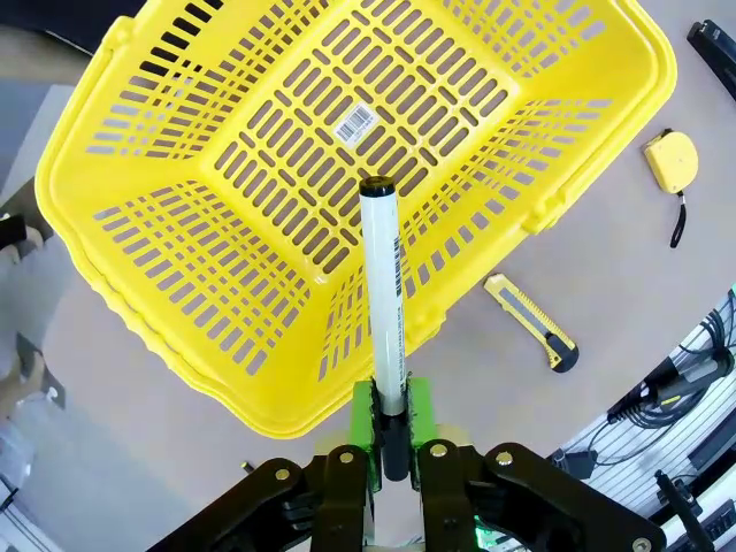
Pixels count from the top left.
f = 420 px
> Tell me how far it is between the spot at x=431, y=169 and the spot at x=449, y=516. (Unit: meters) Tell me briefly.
About 0.33 m, straight-line.
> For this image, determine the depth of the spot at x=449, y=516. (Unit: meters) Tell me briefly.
About 0.08 m.
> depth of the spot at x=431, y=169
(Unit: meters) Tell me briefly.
About 0.37 m from the camera.
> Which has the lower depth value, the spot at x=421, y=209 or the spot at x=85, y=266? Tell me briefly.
The spot at x=85, y=266, I think.
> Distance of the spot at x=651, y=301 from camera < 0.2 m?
no
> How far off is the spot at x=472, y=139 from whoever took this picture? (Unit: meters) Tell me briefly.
Roughly 0.36 m.
